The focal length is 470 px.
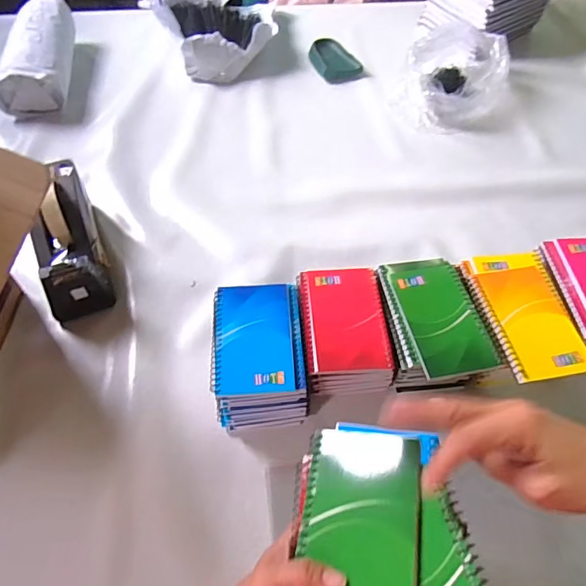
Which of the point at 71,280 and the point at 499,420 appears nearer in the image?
the point at 499,420

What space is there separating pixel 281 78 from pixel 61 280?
57.0 centimetres

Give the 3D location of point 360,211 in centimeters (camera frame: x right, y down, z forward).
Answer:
(10.1, -12.5, 71.1)

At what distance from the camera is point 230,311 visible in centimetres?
51.8

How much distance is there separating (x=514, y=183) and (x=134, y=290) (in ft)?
1.977

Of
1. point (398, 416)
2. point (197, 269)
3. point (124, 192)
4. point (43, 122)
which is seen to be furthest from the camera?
point (43, 122)

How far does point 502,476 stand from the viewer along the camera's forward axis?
1.070ft

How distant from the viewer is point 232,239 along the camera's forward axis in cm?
66.8

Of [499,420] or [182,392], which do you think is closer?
[499,420]

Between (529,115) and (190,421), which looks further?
(529,115)

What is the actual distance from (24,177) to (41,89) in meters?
0.470

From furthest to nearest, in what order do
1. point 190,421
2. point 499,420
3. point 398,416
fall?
point 190,421
point 398,416
point 499,420

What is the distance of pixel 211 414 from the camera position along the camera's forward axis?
1.736 feet

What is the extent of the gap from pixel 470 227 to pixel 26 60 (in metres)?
0.759

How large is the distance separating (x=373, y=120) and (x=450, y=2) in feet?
1.018

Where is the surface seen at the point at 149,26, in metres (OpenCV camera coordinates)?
(-0.302, -0.559, 0.944)

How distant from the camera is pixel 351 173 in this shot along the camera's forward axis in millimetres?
753

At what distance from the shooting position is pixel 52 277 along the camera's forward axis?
525 mm

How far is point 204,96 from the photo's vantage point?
32.57 inches

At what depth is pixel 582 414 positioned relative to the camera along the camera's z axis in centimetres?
55.9

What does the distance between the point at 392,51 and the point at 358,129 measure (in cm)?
24.2

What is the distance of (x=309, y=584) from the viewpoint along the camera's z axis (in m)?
0.310

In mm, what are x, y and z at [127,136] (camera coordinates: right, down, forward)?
(-279, -264, 765)
